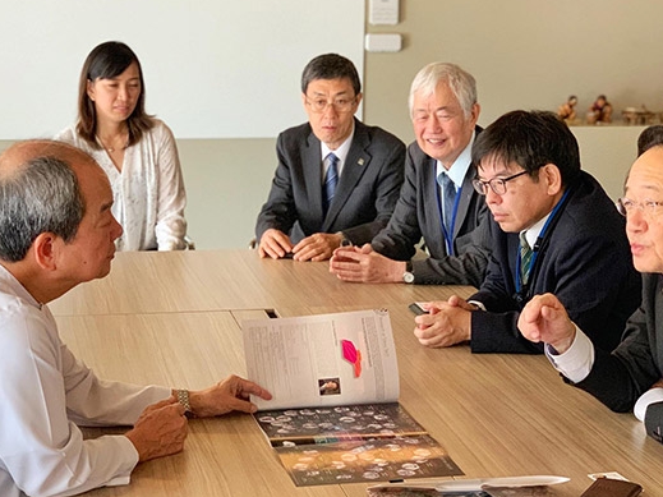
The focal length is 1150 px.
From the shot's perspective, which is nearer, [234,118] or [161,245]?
[161,245]

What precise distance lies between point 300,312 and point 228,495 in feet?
4.66

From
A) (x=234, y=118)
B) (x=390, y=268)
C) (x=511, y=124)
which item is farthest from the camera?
(x=234, y=118)

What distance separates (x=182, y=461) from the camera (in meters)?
2.20

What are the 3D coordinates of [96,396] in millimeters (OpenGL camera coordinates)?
(-496, -313, -2414)

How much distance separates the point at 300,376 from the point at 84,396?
47cm

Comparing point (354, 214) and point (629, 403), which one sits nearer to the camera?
point (629, 403)

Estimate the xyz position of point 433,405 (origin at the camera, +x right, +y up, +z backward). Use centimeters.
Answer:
(23, -35, -256)

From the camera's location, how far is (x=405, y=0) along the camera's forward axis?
249 inches

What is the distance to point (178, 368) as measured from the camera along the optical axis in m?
2.83

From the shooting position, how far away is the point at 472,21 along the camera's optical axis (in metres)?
6.41

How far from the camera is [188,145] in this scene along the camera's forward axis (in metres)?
6.37

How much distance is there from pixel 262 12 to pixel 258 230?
1.78 metres

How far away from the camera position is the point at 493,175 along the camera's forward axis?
3.11 meters

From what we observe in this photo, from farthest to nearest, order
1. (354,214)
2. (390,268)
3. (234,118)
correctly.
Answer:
(234,118) > (354,214) > (390,268)

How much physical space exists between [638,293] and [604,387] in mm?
721

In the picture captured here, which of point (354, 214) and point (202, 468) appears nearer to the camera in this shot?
point (202, 468)

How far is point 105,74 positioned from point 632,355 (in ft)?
9.34

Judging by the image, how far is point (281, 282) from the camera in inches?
152

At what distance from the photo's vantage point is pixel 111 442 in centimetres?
211

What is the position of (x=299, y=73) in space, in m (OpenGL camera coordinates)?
(-0.18, 0.96, -6.34)

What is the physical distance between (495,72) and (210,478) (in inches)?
187

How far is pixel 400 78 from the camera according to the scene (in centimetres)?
641
